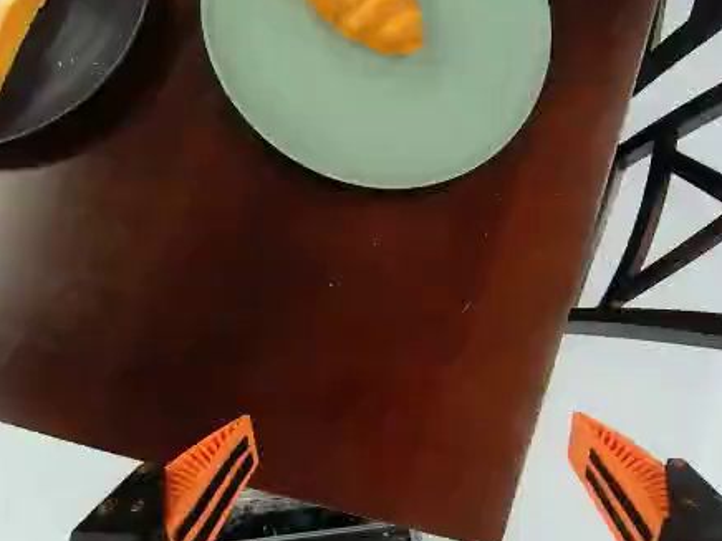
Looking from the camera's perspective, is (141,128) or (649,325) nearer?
(141,128)

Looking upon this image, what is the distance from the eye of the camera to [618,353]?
98.6 centimetres

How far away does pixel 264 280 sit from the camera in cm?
30.8

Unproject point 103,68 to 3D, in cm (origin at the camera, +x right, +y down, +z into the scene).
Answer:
(-17.8, -13.9, 32.1)

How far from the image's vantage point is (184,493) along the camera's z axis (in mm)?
125

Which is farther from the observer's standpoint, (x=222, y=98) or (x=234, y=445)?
(x=222, y=98)

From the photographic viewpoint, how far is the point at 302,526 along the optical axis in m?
0.907

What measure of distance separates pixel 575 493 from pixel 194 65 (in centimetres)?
119.1

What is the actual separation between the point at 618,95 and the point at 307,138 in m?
0.262

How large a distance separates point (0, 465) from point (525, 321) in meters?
1.236

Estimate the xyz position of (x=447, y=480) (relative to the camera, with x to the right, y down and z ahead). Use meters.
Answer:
(0.067, 0.164, 0.283)

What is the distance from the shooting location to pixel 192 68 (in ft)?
1.091

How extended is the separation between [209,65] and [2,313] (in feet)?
0.758

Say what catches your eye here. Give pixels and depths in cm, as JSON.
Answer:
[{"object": "round pale-green plate", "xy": [471, 73], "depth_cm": 32.7}]

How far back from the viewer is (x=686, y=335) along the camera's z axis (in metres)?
0.394

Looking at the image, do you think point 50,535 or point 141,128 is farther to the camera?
point 50,535

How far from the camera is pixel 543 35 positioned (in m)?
0.324

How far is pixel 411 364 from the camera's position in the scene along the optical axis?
297mm
